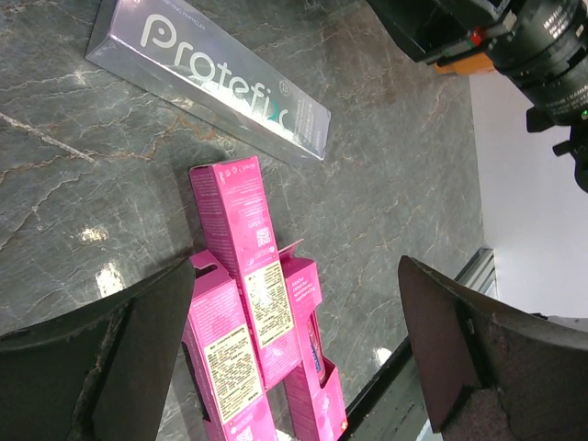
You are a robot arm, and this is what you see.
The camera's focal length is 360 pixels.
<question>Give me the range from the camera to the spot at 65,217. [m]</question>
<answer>~0.188 metres.</answer>
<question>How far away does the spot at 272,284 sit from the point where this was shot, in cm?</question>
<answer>~25.4 centimetres.</answer>
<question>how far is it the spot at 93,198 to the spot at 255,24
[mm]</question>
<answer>~188 millimetres.</answer>
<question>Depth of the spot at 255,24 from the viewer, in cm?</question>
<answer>~28.7 centimetres.</answer>
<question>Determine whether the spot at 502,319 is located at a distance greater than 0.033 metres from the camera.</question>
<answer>Yes.</answer>
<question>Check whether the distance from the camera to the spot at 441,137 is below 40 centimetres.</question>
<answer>No.</answer>
